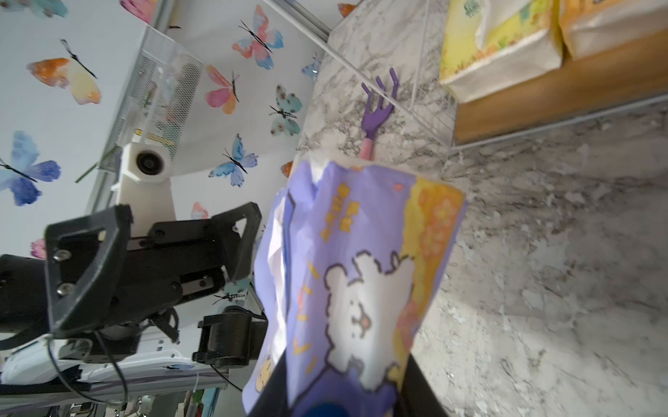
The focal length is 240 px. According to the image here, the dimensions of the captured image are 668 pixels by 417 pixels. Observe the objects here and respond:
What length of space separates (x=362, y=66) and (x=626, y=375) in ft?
1.800

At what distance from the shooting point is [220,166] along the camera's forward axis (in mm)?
697

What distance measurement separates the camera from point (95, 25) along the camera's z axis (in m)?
0.539

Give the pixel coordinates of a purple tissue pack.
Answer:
(358, 263)

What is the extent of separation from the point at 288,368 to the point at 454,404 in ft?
0.787

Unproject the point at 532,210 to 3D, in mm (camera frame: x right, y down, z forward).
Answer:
(173, 2, 208)

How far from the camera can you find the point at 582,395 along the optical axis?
0.160 meters

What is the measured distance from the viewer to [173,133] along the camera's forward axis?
487 millimetres

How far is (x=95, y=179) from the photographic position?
564mm

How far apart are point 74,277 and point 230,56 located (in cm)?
69.8

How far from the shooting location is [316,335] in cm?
6.2

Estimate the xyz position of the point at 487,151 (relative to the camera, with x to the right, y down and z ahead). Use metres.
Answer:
(0.162, -0.056, 0.253)

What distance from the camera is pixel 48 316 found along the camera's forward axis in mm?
133

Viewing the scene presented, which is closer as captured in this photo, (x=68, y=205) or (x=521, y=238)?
(x=521, y=238)

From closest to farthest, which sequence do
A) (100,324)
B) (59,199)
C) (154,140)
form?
(100,324) → (154,140) → (59,199)

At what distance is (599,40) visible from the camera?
0.175m

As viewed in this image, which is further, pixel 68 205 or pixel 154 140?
pixel 68 205

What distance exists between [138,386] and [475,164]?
848mm
